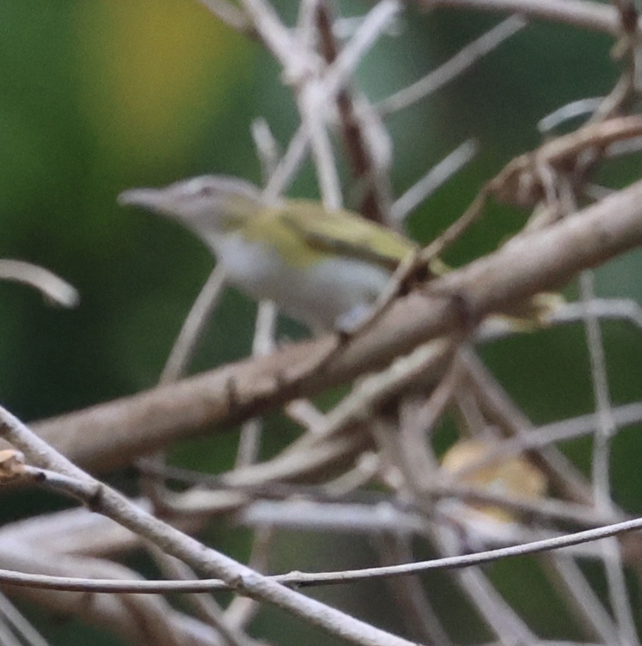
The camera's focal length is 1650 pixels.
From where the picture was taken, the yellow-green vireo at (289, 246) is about 51.4 cm away.
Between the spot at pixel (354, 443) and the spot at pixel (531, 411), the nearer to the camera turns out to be the spot at pixel (354, 443).
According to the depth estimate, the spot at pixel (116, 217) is 56.0 cm from the camera.
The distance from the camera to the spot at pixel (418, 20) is 62.6 cm.
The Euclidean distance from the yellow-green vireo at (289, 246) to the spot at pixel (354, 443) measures 6.5 cm.
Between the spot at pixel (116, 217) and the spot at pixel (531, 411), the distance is 17.4 cm.
